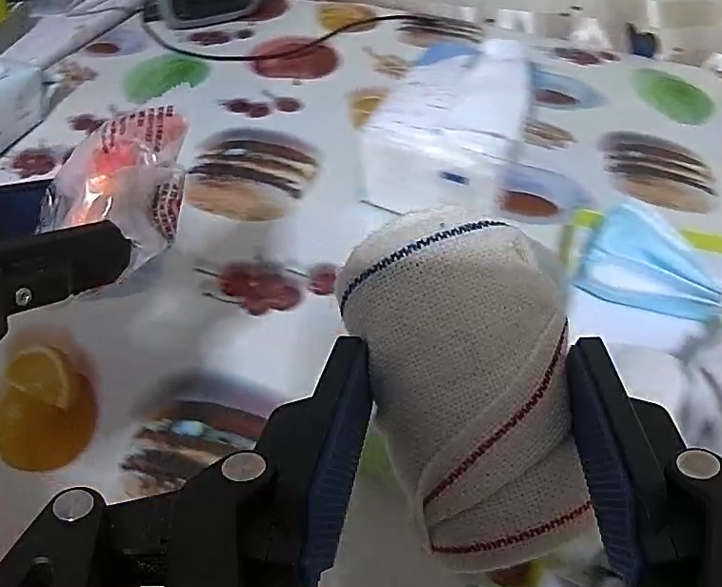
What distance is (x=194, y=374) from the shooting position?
0.284 meters

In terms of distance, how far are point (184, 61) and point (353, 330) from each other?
47.6 centimetres

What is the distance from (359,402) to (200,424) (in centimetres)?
17.8

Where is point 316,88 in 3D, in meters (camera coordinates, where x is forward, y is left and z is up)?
(0.472, 0.041, 0.170)

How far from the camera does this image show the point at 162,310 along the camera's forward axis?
1.019 ft

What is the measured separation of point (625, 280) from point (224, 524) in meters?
0.274

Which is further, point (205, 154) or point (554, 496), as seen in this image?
point (205, 154)

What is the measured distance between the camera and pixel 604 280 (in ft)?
0.973

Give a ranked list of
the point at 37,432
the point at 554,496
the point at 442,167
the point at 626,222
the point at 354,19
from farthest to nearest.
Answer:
1. the point at 354,19
2. the point at 442,167
3. the point at 626,222
4. the point at 37,432
5. the point at 554,496

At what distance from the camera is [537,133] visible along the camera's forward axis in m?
0.431

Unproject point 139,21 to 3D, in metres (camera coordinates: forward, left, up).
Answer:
(0.582, 0.264, 0.293)

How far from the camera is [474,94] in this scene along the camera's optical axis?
1.052 feet

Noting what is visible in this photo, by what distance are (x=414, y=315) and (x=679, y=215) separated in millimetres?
332

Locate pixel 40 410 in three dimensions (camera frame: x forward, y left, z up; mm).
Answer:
(265, 166, -64)

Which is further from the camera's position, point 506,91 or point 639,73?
point 639,73

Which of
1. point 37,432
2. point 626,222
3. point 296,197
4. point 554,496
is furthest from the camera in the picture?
point 296,197

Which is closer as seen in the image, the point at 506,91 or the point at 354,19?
the point at 506,91

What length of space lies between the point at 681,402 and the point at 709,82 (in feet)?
1.432

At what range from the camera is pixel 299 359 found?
0.955 feet

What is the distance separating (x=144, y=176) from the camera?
160 mm

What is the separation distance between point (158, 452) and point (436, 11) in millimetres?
537

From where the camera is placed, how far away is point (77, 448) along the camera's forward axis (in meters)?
0.253

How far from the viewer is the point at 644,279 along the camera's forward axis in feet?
0.945
